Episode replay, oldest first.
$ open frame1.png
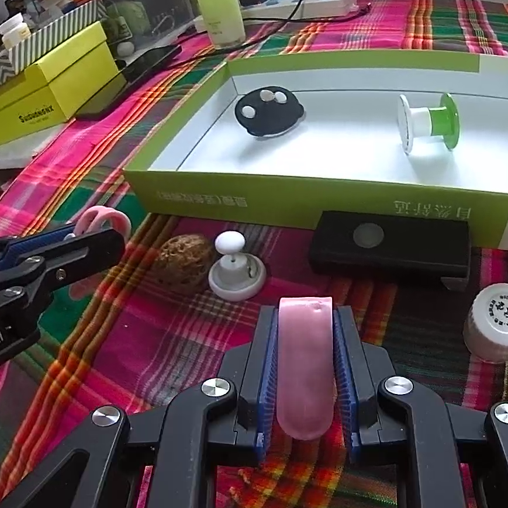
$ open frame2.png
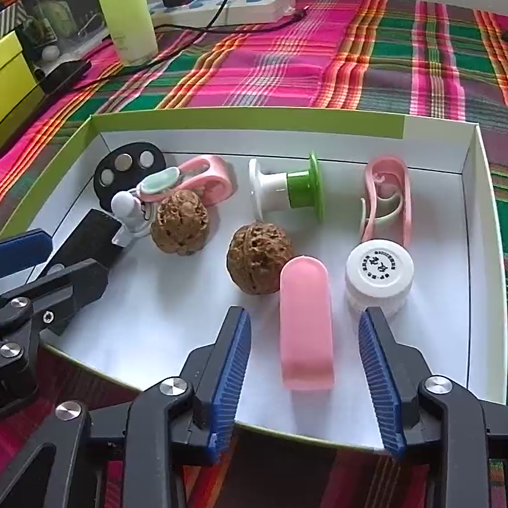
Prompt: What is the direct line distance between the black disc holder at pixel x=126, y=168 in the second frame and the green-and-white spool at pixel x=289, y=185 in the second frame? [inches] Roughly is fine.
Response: The green-and-white spool at pixel x=289, y=185 in the second frame lies at a distance from the black disc holder at pixel x=126, y=168 in the second frame of about 4in.

